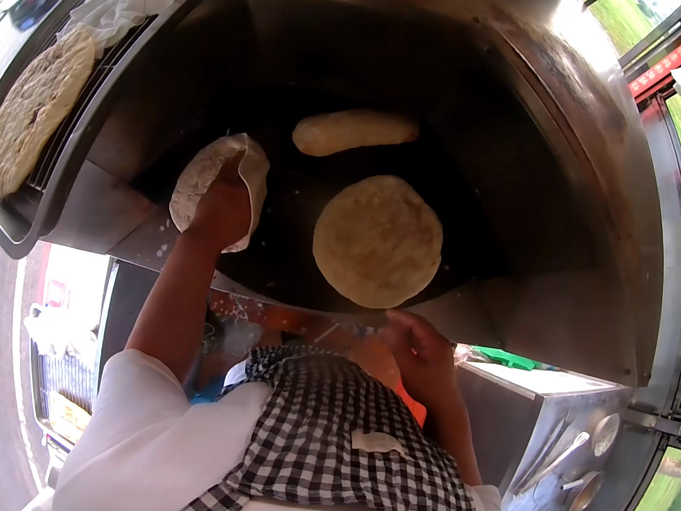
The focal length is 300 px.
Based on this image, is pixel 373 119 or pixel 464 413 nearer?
pixel 464 413

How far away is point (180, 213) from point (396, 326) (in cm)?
38.1

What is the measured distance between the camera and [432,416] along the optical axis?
325 millimetres

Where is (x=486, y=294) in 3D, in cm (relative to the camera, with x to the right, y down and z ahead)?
(26.3, 6.8, 48.6)

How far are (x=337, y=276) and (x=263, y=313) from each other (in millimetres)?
825

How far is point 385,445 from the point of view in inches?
8.59

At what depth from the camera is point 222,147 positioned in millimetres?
459

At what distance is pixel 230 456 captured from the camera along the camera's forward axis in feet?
0.517

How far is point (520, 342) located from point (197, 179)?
2.071ft

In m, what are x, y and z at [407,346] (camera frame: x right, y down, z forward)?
(0.083, 0.113, 0.350)

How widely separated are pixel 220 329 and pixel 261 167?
1025mm

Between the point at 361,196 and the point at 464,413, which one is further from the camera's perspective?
the point at 361,196

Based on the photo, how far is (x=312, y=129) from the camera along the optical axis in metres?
0.435

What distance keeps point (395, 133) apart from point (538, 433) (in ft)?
3.043

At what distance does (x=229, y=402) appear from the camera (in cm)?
25.5

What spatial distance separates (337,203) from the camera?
455 mm

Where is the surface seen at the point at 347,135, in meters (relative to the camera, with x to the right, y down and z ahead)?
(0.012, -0.185, 0.436)

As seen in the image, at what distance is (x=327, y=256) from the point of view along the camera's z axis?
44.6 centimetres

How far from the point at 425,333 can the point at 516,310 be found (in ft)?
0.762

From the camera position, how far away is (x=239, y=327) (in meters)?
1.255
